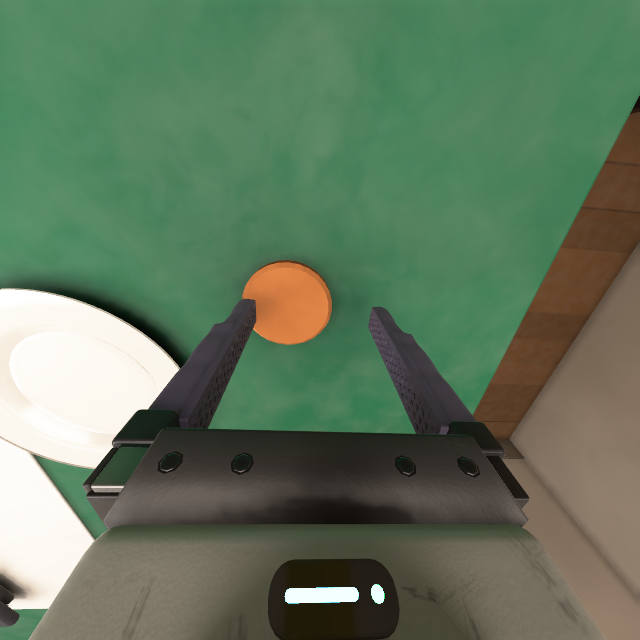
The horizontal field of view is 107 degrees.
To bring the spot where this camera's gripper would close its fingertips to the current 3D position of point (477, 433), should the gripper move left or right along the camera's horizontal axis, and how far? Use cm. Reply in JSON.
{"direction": "right", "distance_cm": 5.4}

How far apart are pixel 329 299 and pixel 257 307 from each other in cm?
5.7

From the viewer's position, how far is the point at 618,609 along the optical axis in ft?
2.785

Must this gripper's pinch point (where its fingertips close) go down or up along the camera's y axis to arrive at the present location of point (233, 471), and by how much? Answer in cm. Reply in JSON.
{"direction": "down", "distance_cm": 3.7}

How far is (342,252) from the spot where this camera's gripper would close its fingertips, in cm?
5.3

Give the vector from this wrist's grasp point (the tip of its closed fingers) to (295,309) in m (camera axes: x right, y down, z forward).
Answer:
(-0.015, -0.004, 0.020)

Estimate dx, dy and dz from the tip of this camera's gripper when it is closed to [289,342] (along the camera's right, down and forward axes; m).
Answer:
(-0.022, 0.024, 0.034)

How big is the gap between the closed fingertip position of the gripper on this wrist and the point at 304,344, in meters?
0.056

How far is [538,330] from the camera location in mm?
1100

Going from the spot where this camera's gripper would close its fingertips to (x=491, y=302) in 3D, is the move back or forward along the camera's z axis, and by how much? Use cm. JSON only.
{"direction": "forward", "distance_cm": 3.5}

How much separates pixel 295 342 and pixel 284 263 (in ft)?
0.221

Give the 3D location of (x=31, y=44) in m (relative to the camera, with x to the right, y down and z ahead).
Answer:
(-0.153, -0.146, 0.125)

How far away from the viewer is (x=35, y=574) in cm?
40.3

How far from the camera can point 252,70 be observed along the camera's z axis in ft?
0.435

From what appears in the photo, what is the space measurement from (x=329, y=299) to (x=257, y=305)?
5.7cm

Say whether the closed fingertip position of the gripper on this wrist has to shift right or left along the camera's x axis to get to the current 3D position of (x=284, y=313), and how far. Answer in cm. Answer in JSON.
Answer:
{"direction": "left", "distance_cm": 2.4}

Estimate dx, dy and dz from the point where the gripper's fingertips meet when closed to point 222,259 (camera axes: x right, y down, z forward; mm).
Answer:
(-70, -42, 11)

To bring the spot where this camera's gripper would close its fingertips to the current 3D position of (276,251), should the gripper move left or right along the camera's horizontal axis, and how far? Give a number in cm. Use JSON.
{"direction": "left", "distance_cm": 2.8}

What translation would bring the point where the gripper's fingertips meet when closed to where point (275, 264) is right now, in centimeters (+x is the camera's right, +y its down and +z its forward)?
(-2.8, -3.6, 0.5)

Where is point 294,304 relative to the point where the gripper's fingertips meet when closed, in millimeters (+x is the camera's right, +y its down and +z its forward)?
(-16, -8, 18)
